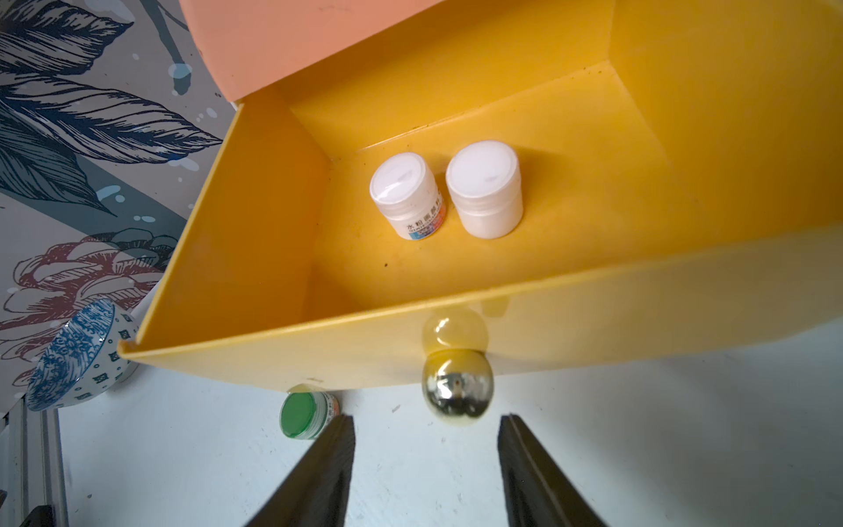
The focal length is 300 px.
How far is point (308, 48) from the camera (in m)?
0.132
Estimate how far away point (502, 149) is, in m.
0.132
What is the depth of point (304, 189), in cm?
19.8
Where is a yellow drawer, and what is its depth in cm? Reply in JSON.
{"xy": [665, 112], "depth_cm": 13.6}
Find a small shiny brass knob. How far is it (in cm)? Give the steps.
Location: (458, 379)
Opposite edges: (422, 386), (493, 386)
Size in pixels = 493 - 422 = 71 px
True size ≈ 2.1 cm
Depth = focal length × true size / size in pixels = 300 × 2.1 / 71 = 8.9 cm
